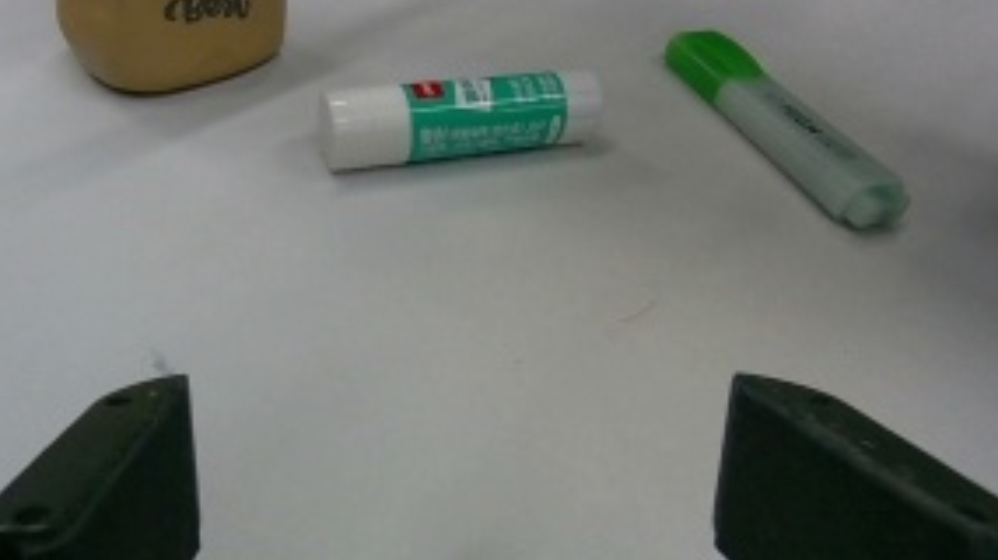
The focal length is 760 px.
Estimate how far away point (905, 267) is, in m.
0.25
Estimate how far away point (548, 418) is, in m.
0.20
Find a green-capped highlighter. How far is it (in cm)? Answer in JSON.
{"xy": [786, 127], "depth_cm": 27.4}
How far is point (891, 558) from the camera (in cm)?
7.2
